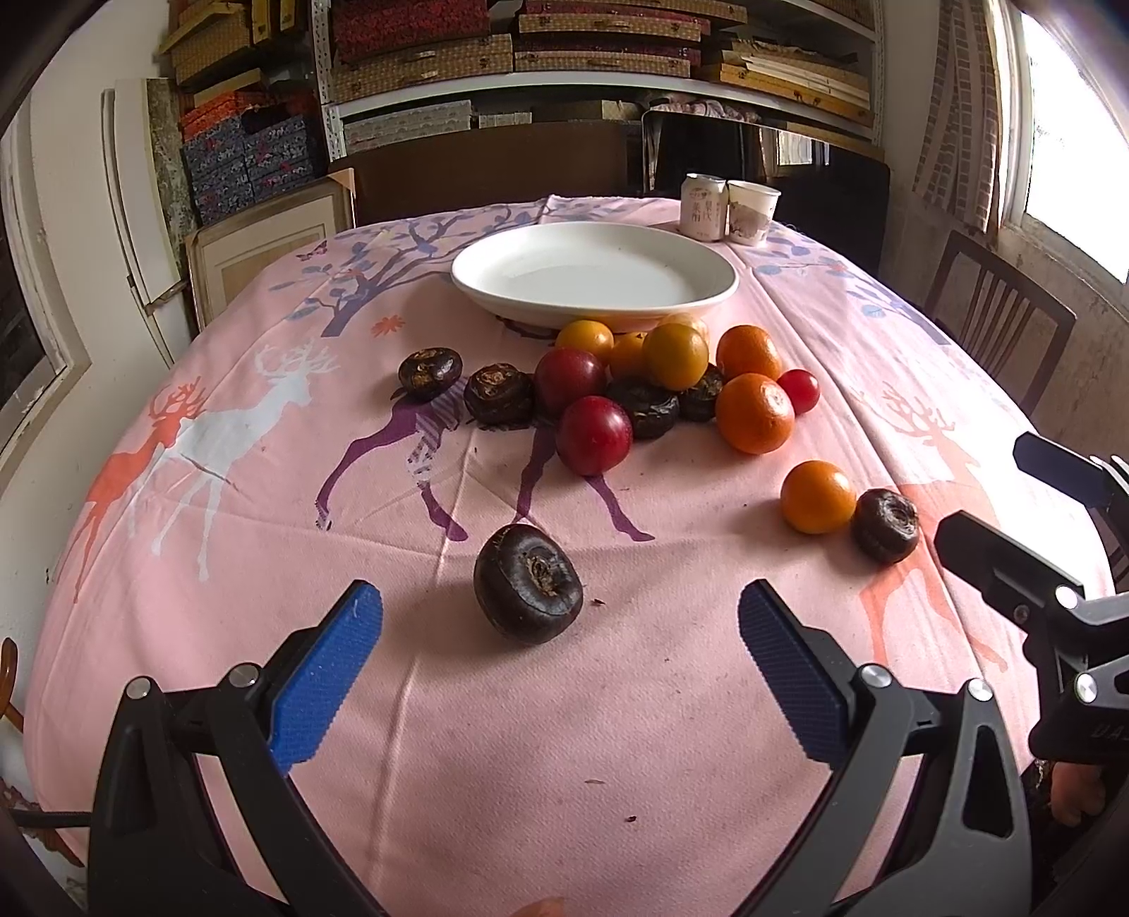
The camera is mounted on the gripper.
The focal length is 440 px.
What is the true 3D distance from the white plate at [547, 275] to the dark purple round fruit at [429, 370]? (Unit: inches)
approx. 7.7 in

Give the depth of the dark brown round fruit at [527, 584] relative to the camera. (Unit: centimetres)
approx. 14.7 cm

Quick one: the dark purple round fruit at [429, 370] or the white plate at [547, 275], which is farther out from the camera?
the white plate

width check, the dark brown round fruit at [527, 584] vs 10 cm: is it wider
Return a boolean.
false

